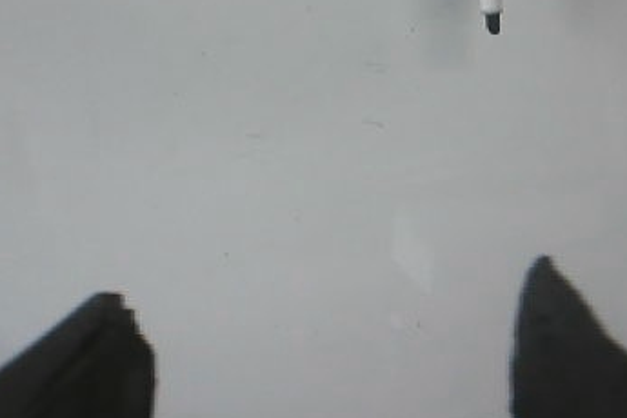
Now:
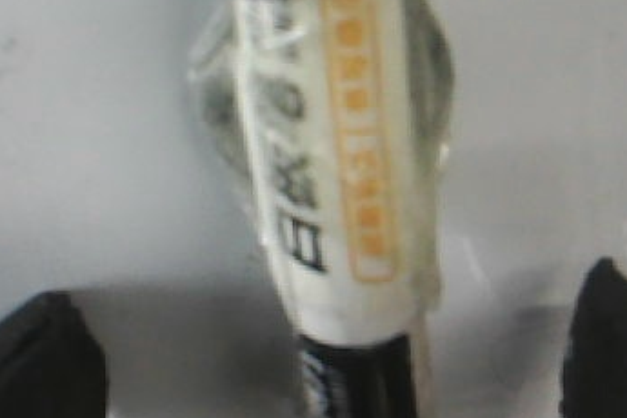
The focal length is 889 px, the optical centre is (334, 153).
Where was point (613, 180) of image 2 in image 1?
out of view
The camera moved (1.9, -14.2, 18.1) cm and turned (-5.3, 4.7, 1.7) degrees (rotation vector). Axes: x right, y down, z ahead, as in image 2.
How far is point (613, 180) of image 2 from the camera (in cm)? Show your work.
In image 1: out of view, so can't triangulate
Estimated depth ~ 12.3 cm
